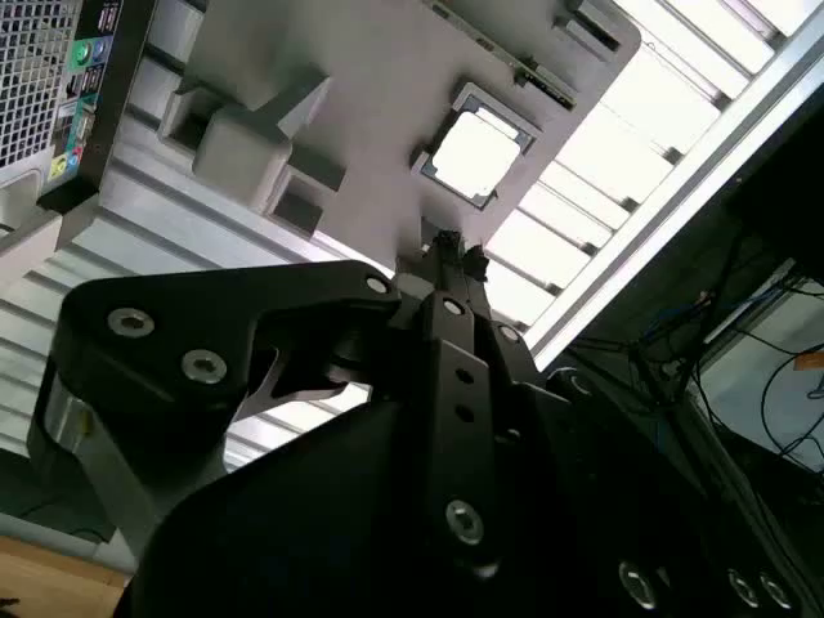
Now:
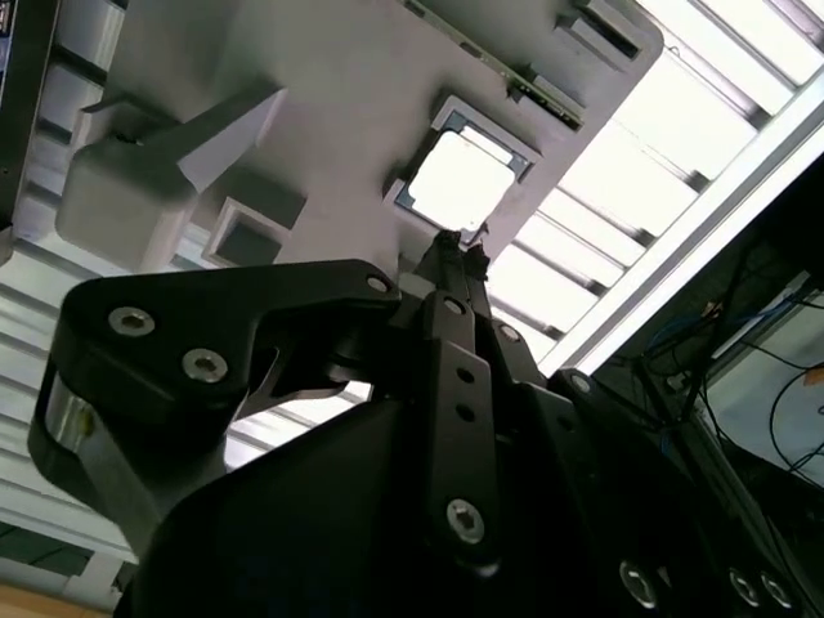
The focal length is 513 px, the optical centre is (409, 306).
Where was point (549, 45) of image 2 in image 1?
[548, 40]
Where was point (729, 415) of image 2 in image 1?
[722, 400]
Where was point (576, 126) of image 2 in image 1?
[570, 107]
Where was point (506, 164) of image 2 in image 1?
[513, 139]
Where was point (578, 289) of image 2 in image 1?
[574, 249]
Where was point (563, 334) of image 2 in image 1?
[561, 290]
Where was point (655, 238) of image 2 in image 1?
[639, 205]
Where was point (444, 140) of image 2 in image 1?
[462, 119]
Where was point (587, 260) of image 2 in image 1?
[581, 224]
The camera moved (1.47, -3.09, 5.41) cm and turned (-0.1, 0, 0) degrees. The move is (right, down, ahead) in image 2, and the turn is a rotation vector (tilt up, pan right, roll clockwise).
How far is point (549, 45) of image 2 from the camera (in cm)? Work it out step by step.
Same point in image 1: (548, 40)
Lens distortion: small
Corrected for the turn = (548, 40) rotated by (0.1, 0, 0) degrees = (548, 39)
Shift in y = 39 - 45 = -6 px, too small to triangulate
Depth by eye ~ 23.5 cm
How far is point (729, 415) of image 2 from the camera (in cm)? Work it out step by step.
Same point in image 1: (722, 400)
Lens distortion: small
Corrected for the turn = (722, 400) rotated by (0.1, 0, 0) degrees = (722, 399)
Shift in y = 399 - 415 = -16 px
Pixels from centre = 399 - 306 = 93 px
Depth = (focal length * move down - pixels from centre * move ahead) / shift = (513 * (-3.09) - 93 * 5.41) / (-16) = (-1585.17 - 503.13) / (-16) = -2088.3 / (-16) = 130.5 cm
